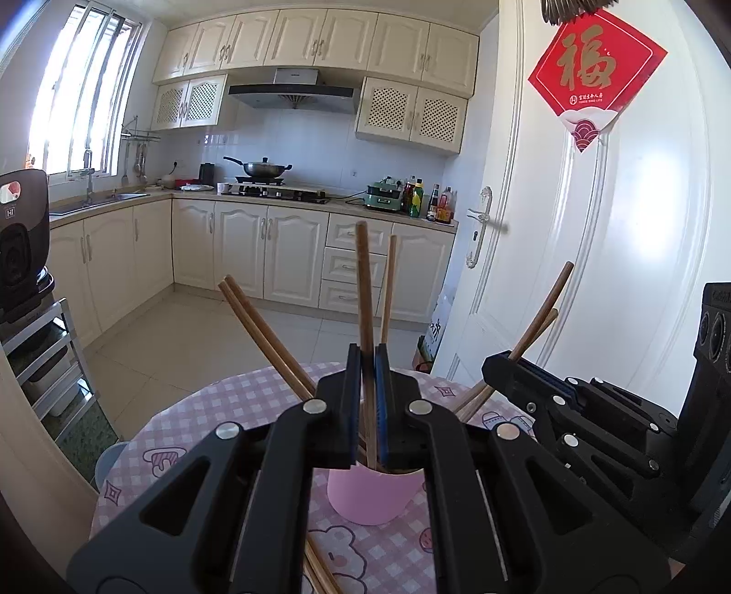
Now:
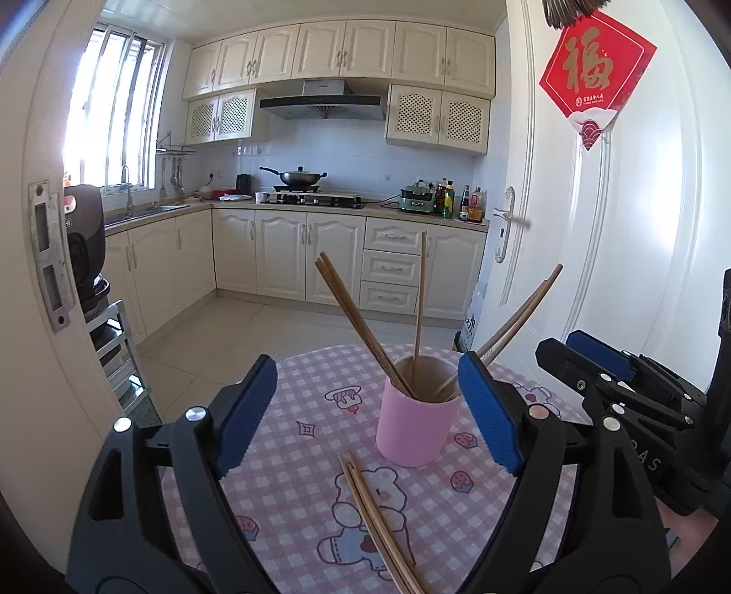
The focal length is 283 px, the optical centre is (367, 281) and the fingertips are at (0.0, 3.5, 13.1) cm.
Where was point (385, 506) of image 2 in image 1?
[341, 573]
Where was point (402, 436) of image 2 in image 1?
[359, 496]
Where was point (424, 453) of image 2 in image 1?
[385, 513]
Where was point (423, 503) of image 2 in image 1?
[386, 569]
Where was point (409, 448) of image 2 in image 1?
[368, 510]
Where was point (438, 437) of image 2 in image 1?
[401, 498]
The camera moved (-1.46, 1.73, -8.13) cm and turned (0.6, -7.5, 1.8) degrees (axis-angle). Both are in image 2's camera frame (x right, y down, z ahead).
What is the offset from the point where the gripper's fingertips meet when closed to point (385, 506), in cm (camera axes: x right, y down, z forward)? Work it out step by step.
Same point in image 1: (341, 573)
Lens distortion: too large to triangulate
Estimated depth ~ 21.3 cm
Right of the camera ~ 1.8 cm
Down from the camera ~ 22.2 cm
Offset = (right, down, depth) - fingertips = (1.8, 22.2, 21.3) - (0.0, 3.5, 13.1) = (1.8, 18.7, 8.2) cm
Between the fingers? no
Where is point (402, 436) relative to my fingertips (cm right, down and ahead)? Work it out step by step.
Same point in image 1: (359, 496)
Lens distortion: too large to triangulate
Estimated depth ~ 24.8 cm
Right of the camera ~ 3.4 cm
Down from the camera ~ 15.3 cm
Offset = (right, down, depth) - fingertips = (3.4, 15.3, 24.8) - (0.0, 3.5, 13.1) = (3.4, 11.8, 11.7) cm
Between the fingers? no
